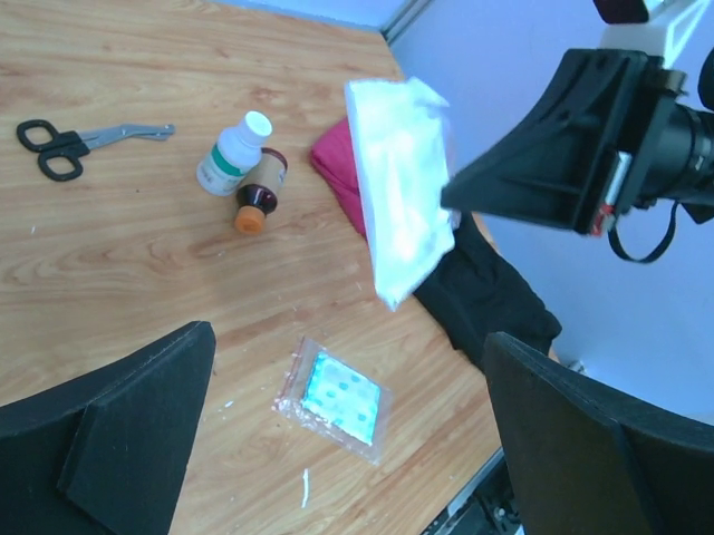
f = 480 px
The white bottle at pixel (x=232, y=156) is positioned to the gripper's left.
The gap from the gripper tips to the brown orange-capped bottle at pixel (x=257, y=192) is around 38cm.
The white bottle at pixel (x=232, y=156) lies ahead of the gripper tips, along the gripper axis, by 31cm.
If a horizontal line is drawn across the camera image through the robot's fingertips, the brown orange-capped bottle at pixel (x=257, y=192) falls above it.
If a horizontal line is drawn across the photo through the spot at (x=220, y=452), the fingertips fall above it.
